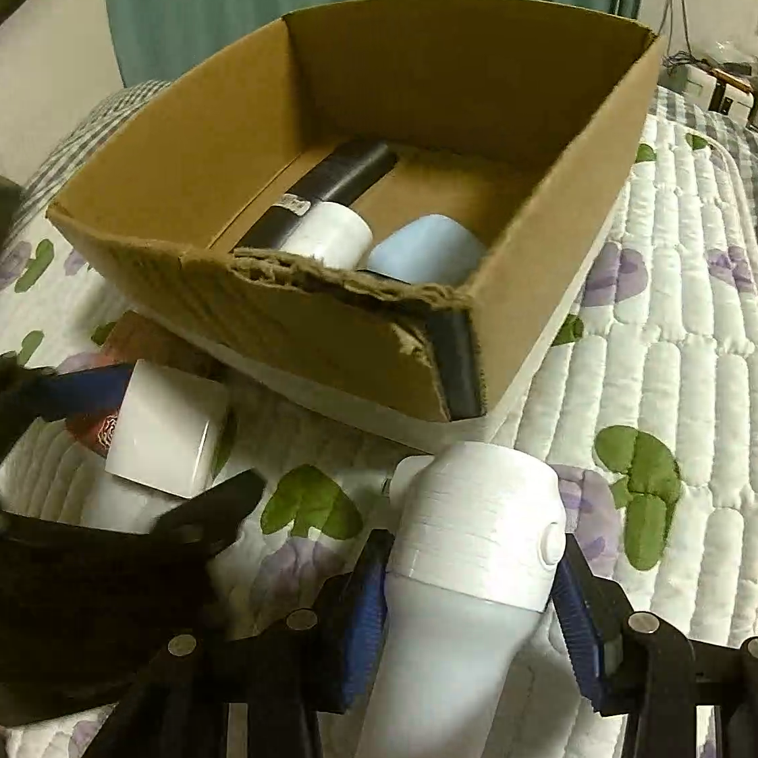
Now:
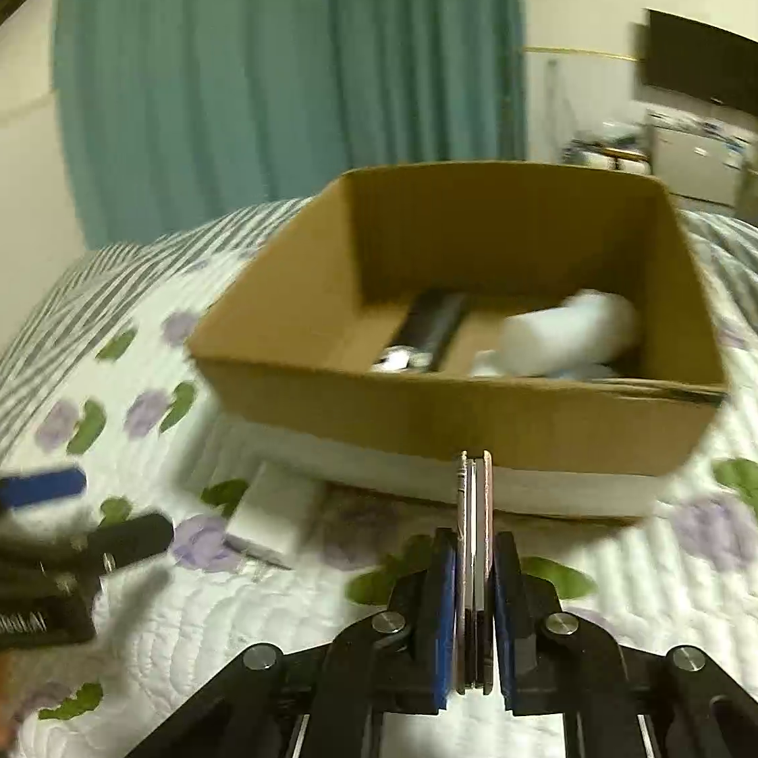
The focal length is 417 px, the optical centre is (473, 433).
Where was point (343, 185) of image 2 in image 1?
[287, 23]
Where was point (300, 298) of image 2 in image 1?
[202, 143]
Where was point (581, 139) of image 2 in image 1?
[690, 52]
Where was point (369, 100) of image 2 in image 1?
out of view
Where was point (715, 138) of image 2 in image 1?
out of view
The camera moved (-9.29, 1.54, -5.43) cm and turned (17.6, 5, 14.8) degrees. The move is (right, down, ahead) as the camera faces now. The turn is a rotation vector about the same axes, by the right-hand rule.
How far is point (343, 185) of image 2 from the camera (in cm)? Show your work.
Same point in image 1: (287, 23)
Lens distortion: too large to triangulate
Depth by eye ≈ 24.3 cm
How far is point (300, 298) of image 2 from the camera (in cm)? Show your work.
Same point in image 1: (202, 143)
Lens distortion: too large to triangulate
Depth by eye ≈ 22.9 cm
